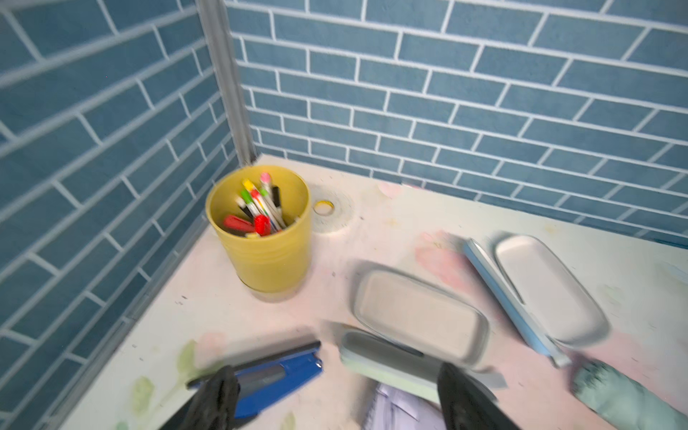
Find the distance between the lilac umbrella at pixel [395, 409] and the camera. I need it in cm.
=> About 27.1 cm.
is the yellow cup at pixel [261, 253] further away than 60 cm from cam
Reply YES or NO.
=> NO.
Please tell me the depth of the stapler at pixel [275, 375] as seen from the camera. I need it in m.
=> About 0.285 m.
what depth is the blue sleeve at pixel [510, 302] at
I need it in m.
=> About 0.339 m.
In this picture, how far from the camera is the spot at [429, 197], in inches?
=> About 21.0 in.
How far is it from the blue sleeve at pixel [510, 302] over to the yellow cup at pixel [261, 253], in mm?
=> About 344 mm.
